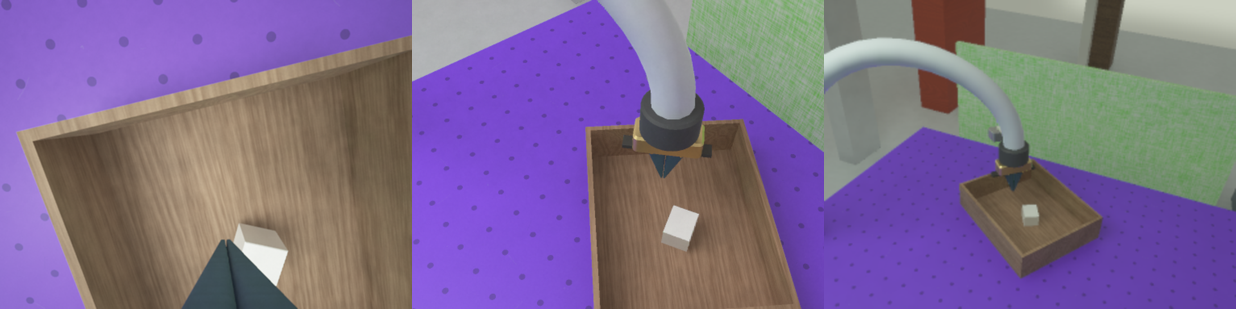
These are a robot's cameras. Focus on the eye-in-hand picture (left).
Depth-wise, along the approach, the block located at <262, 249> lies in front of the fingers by 35 millimetres.
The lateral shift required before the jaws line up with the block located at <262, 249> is 32 millimetres to the right.
